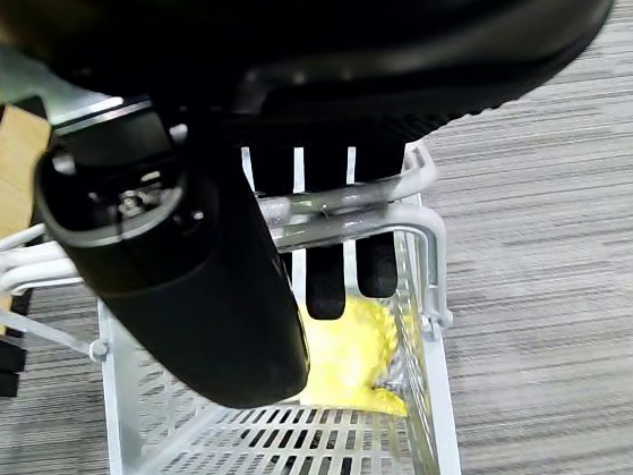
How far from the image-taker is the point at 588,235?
2.124ft

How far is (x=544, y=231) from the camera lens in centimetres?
65.6

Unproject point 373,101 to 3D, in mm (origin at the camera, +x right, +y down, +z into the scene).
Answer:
(9, -23, 58)

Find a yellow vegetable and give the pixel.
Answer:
(355, 353)

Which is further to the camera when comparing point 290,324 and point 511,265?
point 511,265

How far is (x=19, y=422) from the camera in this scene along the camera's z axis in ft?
1.856

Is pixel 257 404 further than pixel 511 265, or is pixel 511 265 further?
pixel 511 265

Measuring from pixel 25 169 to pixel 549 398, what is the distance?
1027 millimetres

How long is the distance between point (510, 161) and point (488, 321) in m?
0.350

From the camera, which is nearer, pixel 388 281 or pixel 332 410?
pixel 388 281

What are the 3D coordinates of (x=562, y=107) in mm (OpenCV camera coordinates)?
(544, -288, 789)

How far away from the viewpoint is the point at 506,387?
54.4cm

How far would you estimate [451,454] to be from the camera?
0.210 metres

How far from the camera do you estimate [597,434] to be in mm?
508

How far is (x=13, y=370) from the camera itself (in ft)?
1.873

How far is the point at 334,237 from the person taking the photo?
0.100 metres

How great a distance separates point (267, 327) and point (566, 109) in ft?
3.127

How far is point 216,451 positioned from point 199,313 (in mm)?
298
